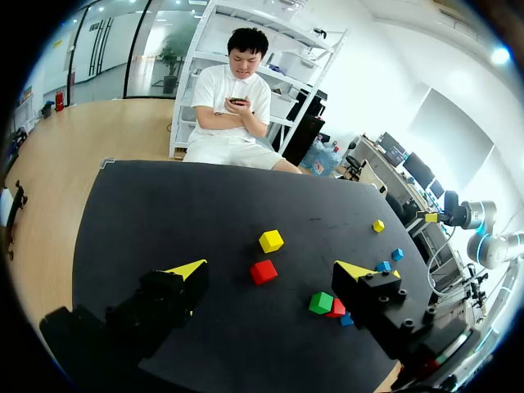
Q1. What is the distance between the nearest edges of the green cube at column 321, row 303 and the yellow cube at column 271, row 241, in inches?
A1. 4.4 inches

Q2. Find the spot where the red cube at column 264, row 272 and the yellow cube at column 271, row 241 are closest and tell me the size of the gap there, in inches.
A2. 1.1 inches

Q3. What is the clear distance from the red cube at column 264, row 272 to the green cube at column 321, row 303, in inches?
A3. 3.4 inches

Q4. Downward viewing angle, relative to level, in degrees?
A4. 41°

